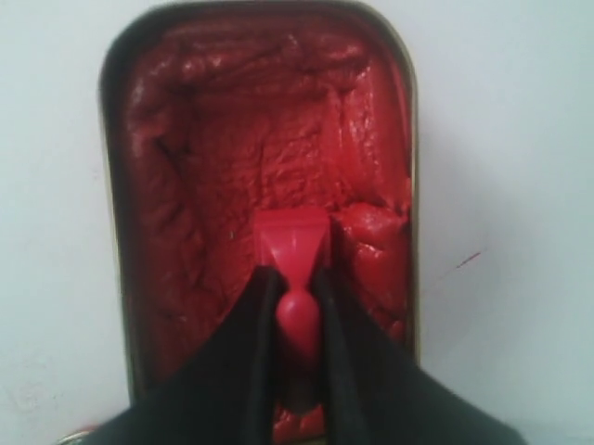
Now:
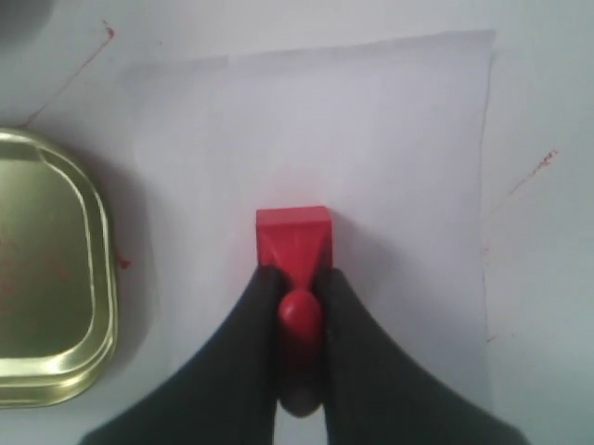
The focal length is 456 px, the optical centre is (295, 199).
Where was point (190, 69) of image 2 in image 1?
out of view
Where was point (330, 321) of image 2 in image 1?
on the gripper
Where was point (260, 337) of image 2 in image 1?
on the gripper
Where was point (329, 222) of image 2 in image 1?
moved
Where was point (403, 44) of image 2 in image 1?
out of view
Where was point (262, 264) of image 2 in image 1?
moved
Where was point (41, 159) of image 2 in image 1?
out of view
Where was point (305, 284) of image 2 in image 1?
moved
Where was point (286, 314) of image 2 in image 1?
moved
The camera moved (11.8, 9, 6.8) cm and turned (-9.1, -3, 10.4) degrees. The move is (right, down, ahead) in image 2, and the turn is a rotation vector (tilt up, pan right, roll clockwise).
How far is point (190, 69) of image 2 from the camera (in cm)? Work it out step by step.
Same point in image 1: out of view, so can't triangulate
Depth by eye ≈ 11.4 cm
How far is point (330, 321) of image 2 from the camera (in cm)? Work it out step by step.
Same point in image 1: it moves with the camera, so can't triangulate
Depth by eye ≈ 9.5 cm
